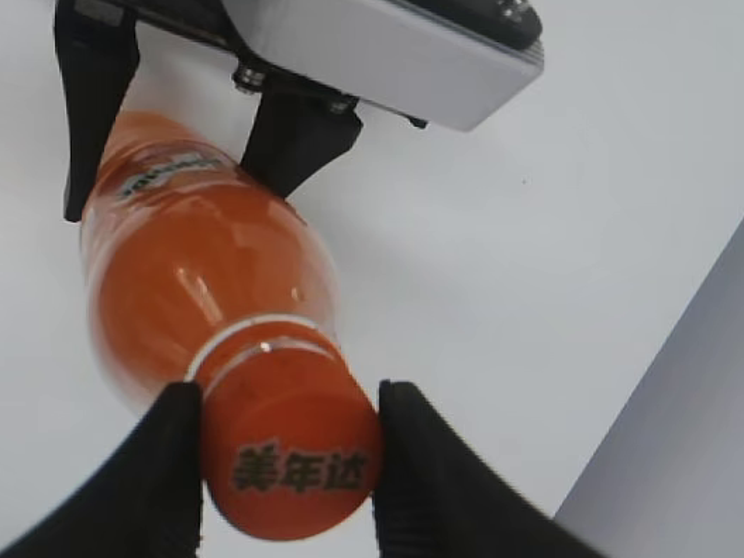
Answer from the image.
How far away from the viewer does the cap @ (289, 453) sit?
4.1 in

